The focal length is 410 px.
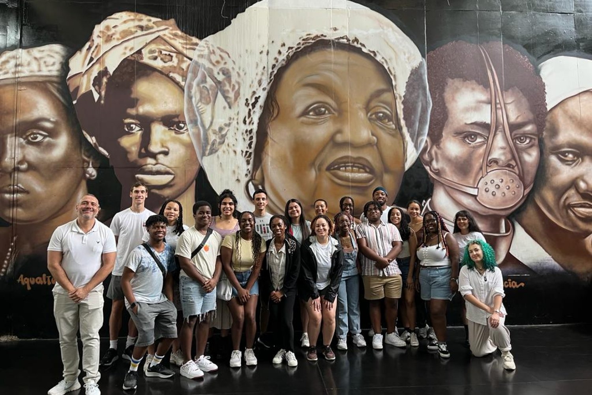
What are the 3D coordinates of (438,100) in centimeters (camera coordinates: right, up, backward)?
(201, 137, -577)

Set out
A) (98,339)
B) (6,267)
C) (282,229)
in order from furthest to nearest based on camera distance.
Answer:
(6,267), (282,229), (98,339)

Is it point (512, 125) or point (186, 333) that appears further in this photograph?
point (512, 125)

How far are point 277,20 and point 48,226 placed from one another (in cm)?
410

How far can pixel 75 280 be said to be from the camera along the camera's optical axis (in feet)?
10.8

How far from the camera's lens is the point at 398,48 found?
579 cm

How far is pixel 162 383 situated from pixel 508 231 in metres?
4.78

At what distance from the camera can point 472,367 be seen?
3934 mm

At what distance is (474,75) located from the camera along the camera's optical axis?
230 inches

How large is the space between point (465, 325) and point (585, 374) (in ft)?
3.81

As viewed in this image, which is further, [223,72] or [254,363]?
[223,72]

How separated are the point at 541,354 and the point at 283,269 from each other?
9.62ft

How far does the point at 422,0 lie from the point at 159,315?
540cm

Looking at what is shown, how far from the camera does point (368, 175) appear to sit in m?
5.62

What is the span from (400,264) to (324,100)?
2.47 metres

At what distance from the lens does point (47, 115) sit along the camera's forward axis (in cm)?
539

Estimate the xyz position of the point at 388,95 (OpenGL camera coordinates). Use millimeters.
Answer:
(1301, 1429, -5750)

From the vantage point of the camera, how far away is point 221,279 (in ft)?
13.1

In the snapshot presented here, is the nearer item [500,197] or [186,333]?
[186,333]

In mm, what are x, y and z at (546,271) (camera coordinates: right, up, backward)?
(3496, -1028, -5711)

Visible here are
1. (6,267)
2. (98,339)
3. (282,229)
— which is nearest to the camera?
(98,339)

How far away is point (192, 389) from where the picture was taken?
3.45 meters

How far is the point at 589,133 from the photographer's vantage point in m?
5.89
